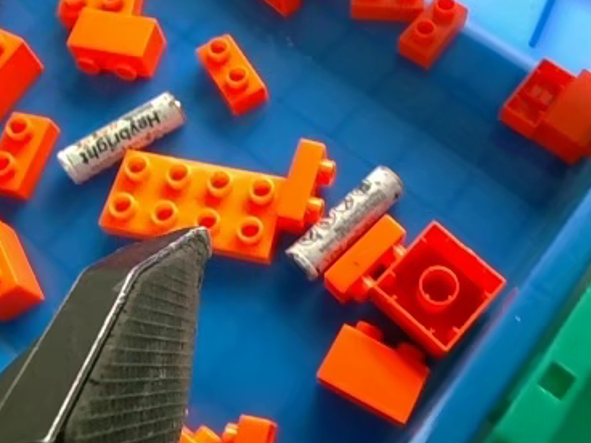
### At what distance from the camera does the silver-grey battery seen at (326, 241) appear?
21.1cm.

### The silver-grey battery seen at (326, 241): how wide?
1.3cm.

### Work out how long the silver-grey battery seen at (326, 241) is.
4.7cm.

